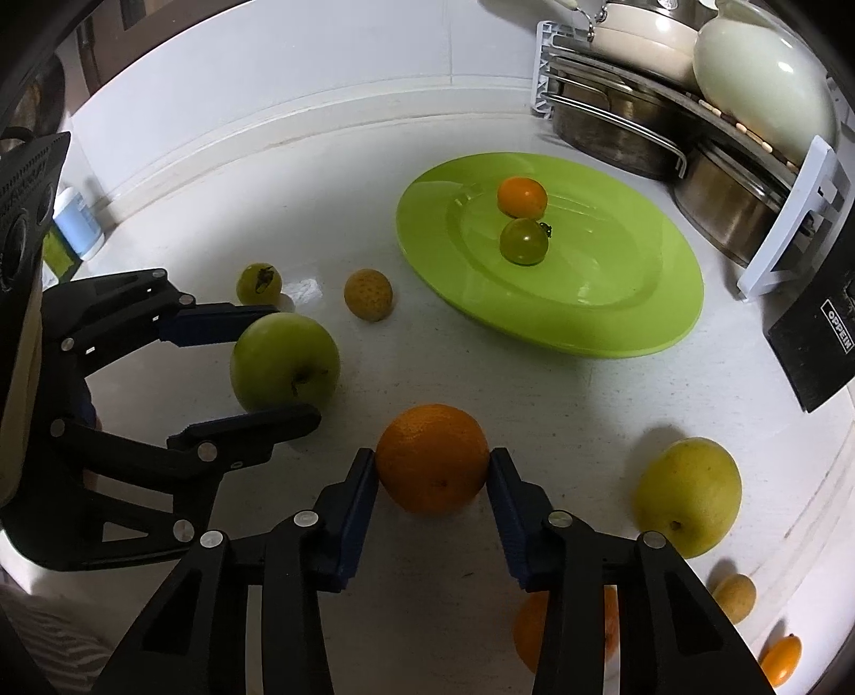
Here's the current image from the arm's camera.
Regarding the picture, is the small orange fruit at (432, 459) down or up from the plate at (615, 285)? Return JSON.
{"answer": "down"}
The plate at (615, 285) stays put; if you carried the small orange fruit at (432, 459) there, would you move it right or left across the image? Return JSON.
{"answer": "right"}
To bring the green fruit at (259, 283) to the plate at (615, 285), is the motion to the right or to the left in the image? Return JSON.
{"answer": "right"}
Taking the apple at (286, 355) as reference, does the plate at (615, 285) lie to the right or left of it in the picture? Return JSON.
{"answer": "right"}
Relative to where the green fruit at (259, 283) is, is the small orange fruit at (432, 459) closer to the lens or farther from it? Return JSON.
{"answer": "closer"}
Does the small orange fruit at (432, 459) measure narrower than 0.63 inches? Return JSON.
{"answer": false}
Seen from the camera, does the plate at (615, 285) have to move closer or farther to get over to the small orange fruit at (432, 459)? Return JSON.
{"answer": "closer"}
